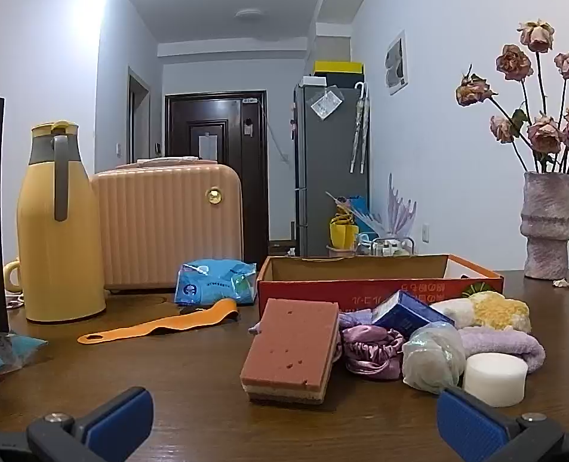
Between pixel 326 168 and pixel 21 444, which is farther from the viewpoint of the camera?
pixel 326 168

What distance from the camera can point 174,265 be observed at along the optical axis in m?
0.817

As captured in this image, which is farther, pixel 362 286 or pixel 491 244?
pixel 491 244

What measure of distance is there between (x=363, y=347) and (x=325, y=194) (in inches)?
120.34

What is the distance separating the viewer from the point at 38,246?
60.1 cm

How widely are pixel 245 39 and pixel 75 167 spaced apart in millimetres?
4614

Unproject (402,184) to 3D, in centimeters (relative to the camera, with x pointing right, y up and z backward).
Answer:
(70.5, 29.1, -262.5)

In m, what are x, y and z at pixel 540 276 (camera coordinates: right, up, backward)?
(0.567, -0.087, -0.872)

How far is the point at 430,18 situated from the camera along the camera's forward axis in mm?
2001

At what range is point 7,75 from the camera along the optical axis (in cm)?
272.4

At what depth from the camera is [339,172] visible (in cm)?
343.7

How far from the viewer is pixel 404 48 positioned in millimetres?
2446

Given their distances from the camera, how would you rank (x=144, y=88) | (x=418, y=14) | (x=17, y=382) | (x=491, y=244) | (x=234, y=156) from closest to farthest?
1. (x=17, y=382)
2. (x=491, y=244)
3. (x=418, y=14)
4. (x=144, y=88)
5. (x=234, y=156)

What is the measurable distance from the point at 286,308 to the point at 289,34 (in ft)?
15.703

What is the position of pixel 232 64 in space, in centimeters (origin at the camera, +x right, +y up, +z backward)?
(-61.5, 198.1, -500.3)

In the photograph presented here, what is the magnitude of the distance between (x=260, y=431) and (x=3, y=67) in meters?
3.490

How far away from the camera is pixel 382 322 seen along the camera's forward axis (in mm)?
439

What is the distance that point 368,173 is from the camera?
11.287 feet

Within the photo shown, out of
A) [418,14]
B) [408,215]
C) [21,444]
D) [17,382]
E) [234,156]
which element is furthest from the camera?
[234,156]

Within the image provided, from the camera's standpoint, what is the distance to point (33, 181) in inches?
23.83

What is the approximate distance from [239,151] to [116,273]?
4.406m

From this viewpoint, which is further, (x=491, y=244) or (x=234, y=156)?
(x=234, y=156)

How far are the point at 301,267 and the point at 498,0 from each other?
4.305 ft
